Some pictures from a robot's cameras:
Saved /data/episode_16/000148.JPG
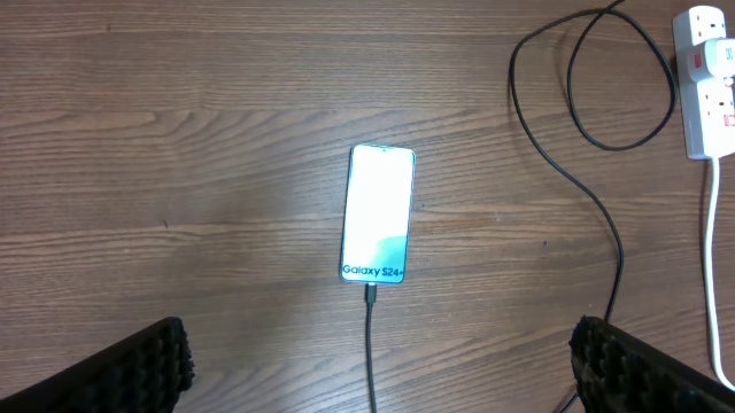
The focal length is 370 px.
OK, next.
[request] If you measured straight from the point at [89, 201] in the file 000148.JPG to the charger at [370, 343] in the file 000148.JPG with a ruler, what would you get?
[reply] 34.0 cm
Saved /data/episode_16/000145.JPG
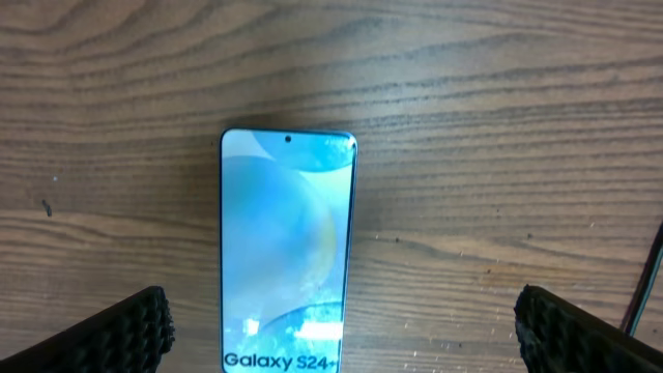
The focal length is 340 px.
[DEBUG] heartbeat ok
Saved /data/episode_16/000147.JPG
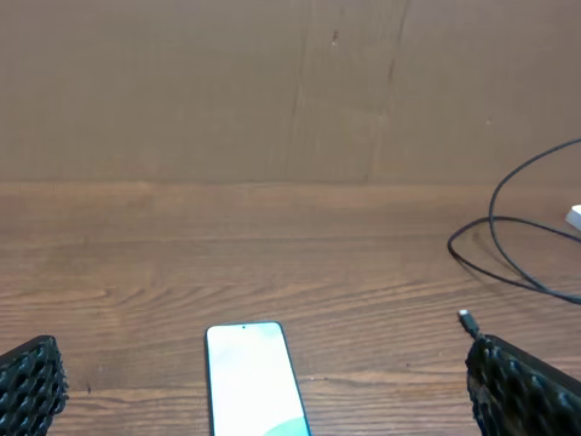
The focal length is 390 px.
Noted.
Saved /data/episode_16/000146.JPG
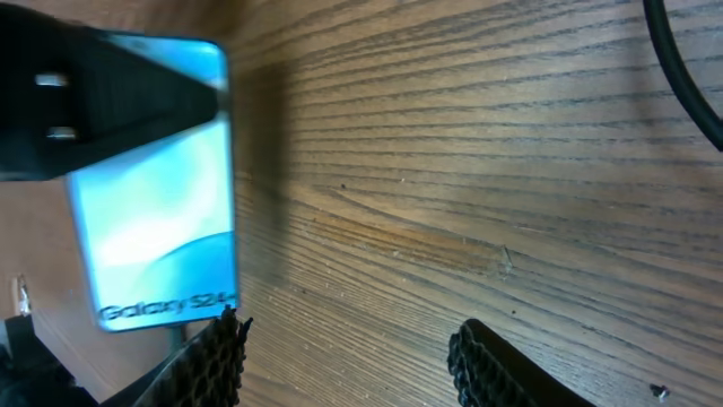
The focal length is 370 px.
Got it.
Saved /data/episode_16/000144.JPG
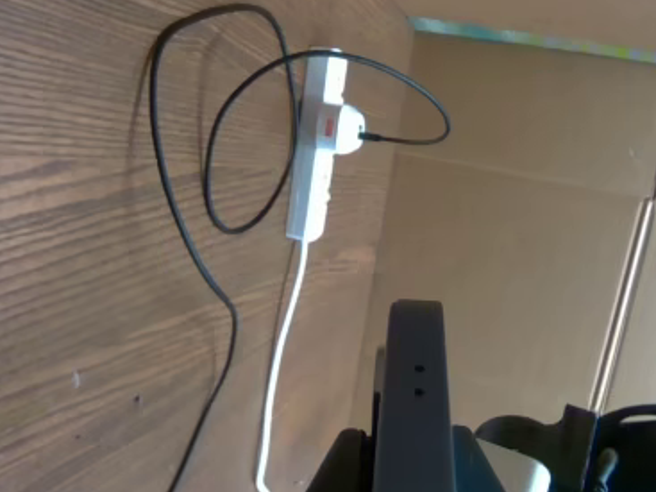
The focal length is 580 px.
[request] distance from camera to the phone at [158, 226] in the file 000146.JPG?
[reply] 19.6 cm
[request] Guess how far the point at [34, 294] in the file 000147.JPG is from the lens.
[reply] 39.1 cm
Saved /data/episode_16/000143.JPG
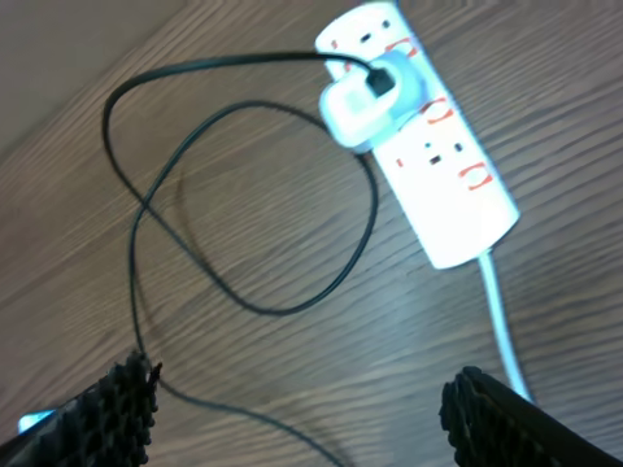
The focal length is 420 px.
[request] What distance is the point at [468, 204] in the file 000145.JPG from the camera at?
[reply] 20.5 cm
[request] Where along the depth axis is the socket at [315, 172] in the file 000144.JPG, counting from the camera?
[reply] 63.3 cm
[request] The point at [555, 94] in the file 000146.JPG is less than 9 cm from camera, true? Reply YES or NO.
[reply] NO
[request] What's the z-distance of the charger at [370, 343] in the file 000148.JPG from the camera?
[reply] 43.3 cm
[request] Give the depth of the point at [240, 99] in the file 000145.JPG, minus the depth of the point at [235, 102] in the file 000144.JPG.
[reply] -30.7 cm
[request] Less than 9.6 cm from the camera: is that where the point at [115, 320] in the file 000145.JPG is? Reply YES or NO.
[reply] YES
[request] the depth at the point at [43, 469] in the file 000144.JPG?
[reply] 36.9 cm
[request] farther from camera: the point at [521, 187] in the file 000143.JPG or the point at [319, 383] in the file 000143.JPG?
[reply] The point at [319, 383] in the file 000143.JPG
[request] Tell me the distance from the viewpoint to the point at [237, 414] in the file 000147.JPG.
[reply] 31.0 cm
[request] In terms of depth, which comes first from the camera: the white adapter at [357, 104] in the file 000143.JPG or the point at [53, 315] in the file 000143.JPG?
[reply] The white adapter at [357, 104] in the file 000143.JPG
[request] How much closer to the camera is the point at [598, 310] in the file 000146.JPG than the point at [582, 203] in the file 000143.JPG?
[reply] 13.0 cm
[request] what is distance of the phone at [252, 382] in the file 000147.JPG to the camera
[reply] 33.7 cm
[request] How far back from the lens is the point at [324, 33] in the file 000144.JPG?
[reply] 63.7 cm
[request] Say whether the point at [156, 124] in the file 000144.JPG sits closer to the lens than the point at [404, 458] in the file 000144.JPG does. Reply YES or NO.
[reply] NO
